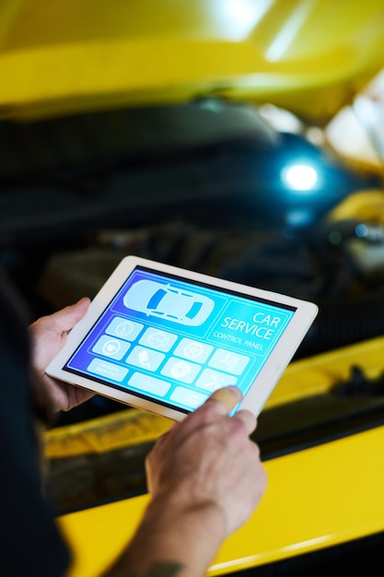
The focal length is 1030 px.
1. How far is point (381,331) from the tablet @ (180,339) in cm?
approx. 45.5 cm
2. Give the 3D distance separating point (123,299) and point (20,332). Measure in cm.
approx. 34.4 cm
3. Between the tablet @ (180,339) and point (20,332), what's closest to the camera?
point (20,332)
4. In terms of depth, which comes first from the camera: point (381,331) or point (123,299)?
point (123,299)
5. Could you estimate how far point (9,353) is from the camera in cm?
approx. 78.0 cm
